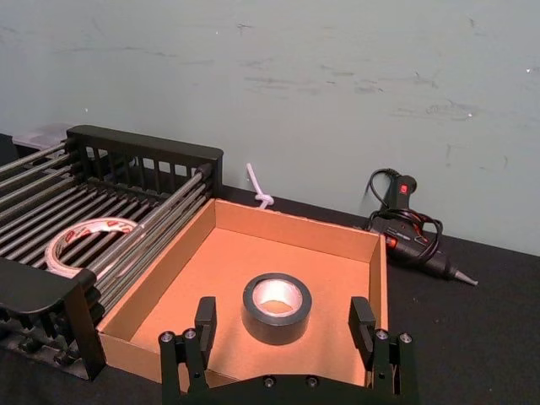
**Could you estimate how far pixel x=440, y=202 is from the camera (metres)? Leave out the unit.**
0.424

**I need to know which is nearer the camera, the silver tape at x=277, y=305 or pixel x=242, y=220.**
silver tape at x=277, y=305

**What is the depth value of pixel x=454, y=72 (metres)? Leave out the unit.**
0.355

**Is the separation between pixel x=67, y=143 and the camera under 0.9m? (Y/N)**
Y.

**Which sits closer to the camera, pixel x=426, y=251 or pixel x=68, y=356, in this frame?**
pixel x=68, y=356

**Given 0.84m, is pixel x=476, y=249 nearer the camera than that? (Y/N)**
Y.

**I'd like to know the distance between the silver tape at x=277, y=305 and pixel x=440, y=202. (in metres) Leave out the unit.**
0.260

